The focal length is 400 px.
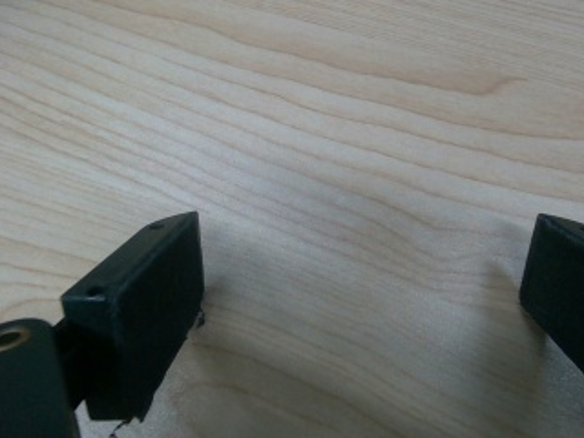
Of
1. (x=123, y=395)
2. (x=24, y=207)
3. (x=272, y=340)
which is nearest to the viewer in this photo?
(x=123, y=395)

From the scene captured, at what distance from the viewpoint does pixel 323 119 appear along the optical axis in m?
0.13

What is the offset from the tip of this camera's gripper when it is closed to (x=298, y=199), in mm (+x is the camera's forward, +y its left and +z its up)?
(3, 16, 12)

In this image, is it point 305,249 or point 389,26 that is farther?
point 389,26

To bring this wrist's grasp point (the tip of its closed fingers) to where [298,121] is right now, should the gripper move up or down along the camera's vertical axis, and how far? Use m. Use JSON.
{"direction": "up", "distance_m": 0.038}

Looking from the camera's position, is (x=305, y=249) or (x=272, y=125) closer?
(x=305, y=249)

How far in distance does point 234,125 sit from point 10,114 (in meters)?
0.07

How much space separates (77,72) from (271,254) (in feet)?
0.33

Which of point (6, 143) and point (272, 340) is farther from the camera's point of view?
point (6, 143)

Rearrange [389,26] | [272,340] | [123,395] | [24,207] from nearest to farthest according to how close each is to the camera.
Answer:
1. [123,395]
2. [272,340]
3. [24,207]
4. [389,26]

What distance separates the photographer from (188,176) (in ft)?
0.40

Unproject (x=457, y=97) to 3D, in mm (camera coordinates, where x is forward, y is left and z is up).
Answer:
(127, -55, 40)

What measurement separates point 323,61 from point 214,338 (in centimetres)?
9.9

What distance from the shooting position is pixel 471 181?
0.368 ft

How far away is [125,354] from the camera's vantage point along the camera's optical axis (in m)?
0.06

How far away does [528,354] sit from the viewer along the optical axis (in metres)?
0.09

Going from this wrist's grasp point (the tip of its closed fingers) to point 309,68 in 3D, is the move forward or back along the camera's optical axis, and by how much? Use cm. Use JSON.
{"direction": "forward", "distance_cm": 2.7}

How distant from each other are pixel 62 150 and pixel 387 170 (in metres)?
0.10

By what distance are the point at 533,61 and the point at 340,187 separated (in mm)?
87

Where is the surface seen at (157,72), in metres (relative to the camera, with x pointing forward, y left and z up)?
(0.142, 0.047, 0.051)

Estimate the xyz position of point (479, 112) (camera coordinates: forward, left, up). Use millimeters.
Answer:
(124, -61, 35)

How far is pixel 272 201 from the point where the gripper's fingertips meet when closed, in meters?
0.03

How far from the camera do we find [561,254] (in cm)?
7.3

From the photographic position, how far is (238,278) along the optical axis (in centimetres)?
10.5

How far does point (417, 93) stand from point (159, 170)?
0.282 ft

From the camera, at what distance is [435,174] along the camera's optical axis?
0.375ft

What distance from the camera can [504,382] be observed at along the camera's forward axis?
8.8 centimetres
